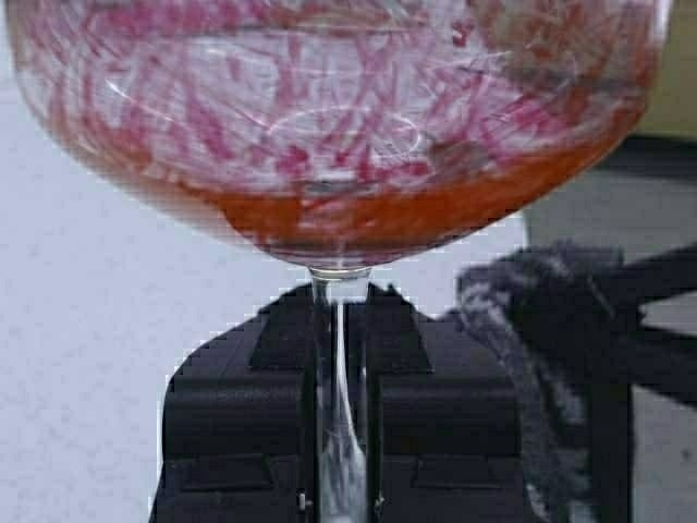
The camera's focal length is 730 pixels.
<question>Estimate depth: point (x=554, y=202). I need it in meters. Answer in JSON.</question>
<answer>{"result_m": 2.556}</answer>
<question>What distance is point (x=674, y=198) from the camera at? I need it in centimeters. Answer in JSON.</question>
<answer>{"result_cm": 266.2}</answer>
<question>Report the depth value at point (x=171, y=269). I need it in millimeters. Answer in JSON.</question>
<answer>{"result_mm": 419}</answer>
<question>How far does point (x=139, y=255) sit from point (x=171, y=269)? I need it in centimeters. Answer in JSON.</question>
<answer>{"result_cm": 2.1}</answer>
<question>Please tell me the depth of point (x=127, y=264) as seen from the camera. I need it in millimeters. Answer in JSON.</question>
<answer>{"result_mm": 422}</answer>
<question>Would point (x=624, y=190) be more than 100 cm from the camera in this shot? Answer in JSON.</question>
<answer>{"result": true}</answer>
